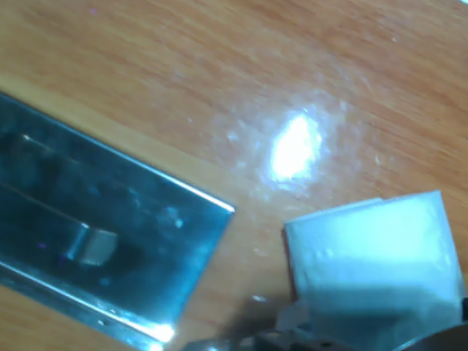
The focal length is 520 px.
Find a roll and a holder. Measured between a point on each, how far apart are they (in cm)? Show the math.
Roll: at (374, 260), depth ≈ 22.7 cm
Holder: at (59, 232), depth ≈ 29.7 cm
Difference in the image plane ≈ 17.0 cm
Depth difference = 29.7 − 22.7 = 7.0 cm
Total distance = √(difference in the image plane² + depth difference²) = √(17.0² + 7.0²) = 18.4 cm
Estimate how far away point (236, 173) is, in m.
0.309
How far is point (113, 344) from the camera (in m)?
0.298
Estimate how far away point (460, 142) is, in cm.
31.8
